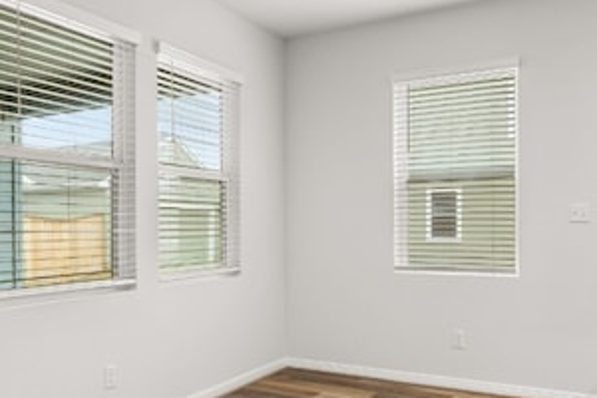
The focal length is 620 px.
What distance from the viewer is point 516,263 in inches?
162

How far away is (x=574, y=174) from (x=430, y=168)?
0.95 meters

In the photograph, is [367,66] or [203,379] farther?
[367,66]

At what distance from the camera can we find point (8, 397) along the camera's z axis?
2.67 metres

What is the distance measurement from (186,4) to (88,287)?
1.86 metres

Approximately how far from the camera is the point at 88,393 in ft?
10.1

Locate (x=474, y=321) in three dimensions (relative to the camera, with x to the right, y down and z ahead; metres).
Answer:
(1.20, 0.84, 4.23)

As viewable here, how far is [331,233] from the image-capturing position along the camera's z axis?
477 centimetres

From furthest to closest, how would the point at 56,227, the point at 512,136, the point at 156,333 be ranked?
the point at 512,136 > the point at 156,333 > the point at 56,227

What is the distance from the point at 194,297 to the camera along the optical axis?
3884 millimetres

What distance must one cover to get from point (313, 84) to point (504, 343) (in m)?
2.36

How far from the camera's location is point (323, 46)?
486 cm

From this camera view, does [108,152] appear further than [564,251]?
No

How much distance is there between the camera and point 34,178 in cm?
290

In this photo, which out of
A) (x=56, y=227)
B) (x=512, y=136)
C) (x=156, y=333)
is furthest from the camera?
(x=512, y=136)

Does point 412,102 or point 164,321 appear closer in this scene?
point 164,321

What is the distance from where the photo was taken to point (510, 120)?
4203 mm

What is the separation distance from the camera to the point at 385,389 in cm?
426

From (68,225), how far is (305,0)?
2193mm

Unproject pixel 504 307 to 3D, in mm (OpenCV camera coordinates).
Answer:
(1371, 730, 4138)

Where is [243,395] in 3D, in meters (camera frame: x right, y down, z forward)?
(-0.37, 1.34, 4.13)

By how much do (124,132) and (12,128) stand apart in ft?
2.33

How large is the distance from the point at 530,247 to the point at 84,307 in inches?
110
